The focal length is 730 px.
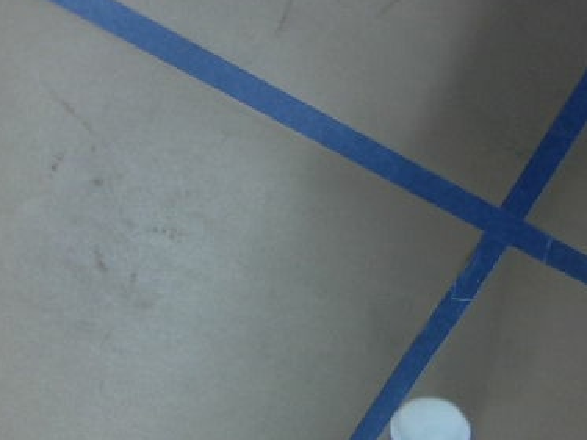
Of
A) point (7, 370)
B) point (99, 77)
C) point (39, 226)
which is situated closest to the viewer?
point (99, 77)

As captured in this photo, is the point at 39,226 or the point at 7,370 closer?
the point at 39,226

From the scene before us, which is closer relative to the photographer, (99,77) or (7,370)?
(99,77)

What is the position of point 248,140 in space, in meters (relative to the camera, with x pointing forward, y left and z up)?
(0.252, 0.015, 0.027)

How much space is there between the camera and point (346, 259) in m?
0.264

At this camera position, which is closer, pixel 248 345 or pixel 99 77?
pixel 99 77

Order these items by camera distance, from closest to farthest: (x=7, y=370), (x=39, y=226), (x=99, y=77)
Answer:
(x=99, y=77) → (x=39, y=226) → (x=7, y=370)

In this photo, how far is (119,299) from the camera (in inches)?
10.92

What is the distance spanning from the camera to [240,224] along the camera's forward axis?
0.862 feet

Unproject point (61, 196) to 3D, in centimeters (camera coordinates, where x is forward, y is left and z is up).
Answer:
(26.5, 8.1, 0.8)

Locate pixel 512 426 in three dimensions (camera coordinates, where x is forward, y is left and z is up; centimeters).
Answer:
(28.3, -8.8, -8.3)

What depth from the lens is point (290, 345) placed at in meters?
0.278

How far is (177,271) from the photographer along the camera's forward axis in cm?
27.1

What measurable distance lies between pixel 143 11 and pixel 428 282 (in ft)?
0.440

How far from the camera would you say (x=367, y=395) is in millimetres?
283

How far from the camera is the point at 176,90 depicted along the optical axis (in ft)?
0.815

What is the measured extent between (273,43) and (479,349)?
0.448ft

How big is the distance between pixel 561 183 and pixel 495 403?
9.3cm

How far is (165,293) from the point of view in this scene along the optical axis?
10.82 inches

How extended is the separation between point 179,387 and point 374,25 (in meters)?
0.156

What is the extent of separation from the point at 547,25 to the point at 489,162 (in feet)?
0.158

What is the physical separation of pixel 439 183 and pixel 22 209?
147 mm

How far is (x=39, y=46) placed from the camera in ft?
0.811
